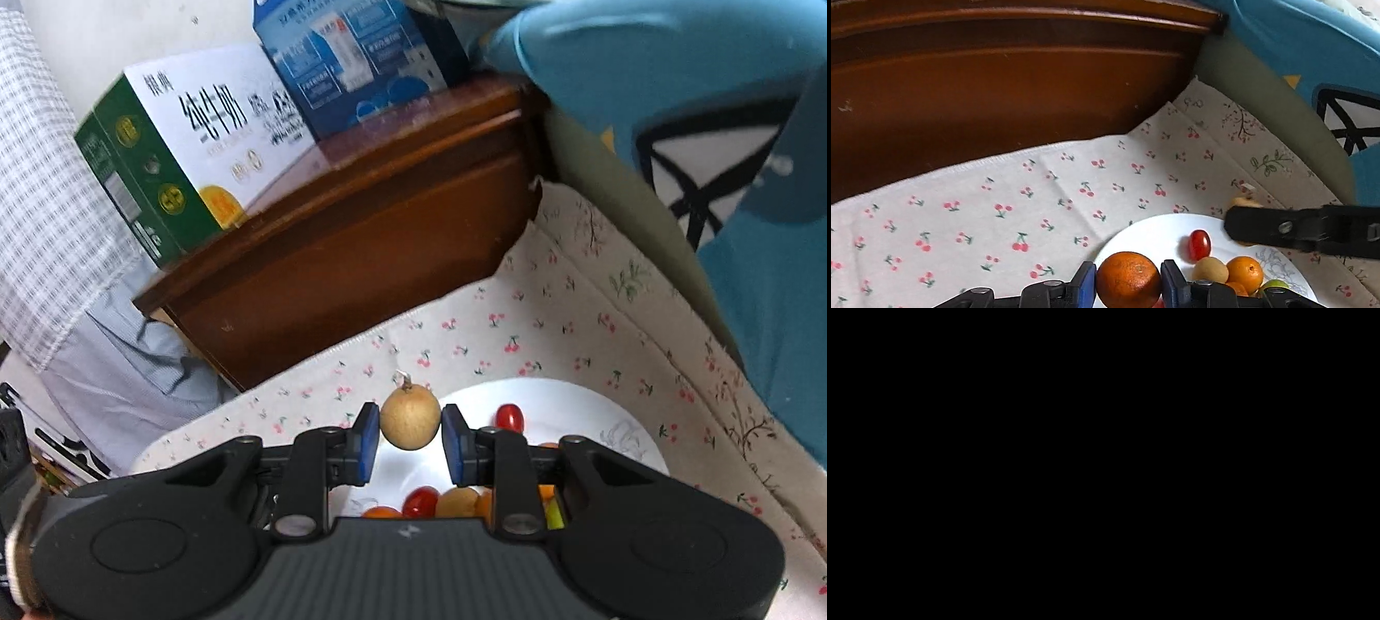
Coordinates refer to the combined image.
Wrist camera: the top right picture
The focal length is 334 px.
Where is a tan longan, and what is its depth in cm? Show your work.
Pixel: (1211, 269)
Edge pixels: (1193, 267), (1228, 271)
Apparent span = √((1228 - 1193)² + (271 - 267)²) = 35 px
Physical span ≈ 2.7 cm
Depth = focal length · physical span / apparent span = 334 · 2.7 / 35 = 25.8 cm
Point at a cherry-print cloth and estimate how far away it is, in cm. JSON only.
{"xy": [974, 219], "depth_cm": 24.9}
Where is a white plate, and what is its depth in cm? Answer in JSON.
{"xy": [1153, 232], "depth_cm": 27.8}
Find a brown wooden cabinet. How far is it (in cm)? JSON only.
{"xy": [987, 81], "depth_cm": 27.9}
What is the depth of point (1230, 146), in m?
0.344
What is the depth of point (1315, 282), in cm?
28.3
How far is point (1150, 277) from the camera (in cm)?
13.4
